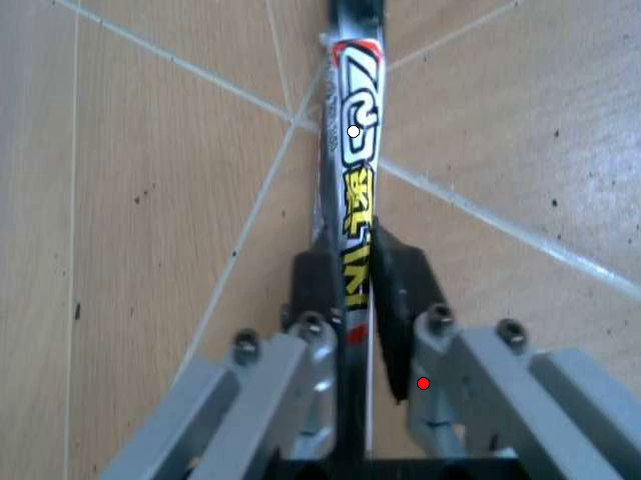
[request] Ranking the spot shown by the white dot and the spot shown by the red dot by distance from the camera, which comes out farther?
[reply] spot shown by the white dot
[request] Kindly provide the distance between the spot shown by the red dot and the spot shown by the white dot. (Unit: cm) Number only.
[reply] 8.0
